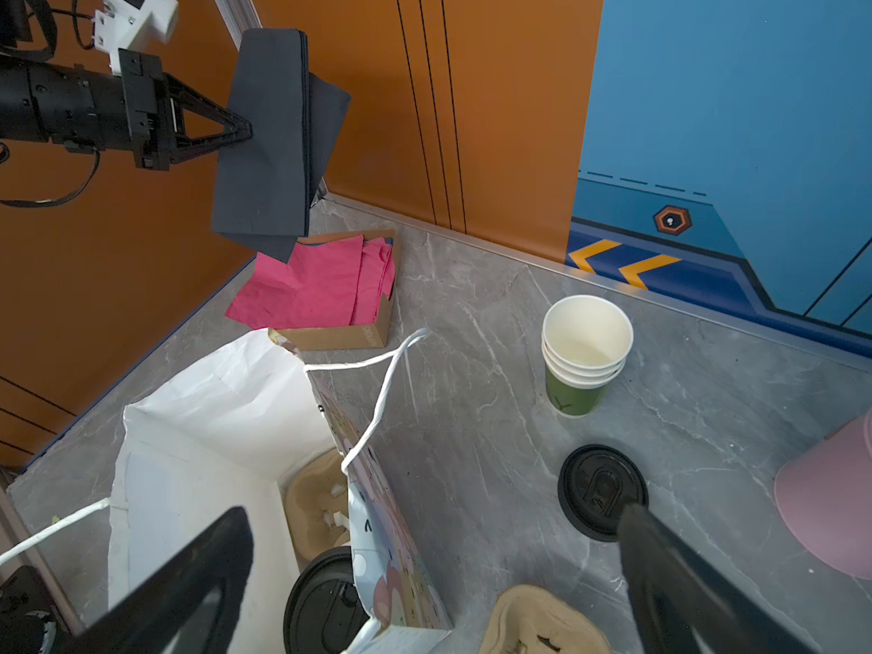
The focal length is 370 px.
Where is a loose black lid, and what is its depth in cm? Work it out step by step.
Pixel: (601, 491)
Edges: (571, 523), (627, 457)
Size in the image = √((627 - 571)² + (523 - 457)²) = 87 px
Physical size ≈ 9.0 cm
Distance = focal length · physical size / size in the image = 370 · 9.0 / 87 = 38.3 cm
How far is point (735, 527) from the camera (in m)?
0.390
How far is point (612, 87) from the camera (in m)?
0.449
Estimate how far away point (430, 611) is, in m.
0.299
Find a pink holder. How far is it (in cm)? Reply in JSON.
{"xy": [867, 496], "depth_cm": 30.1}
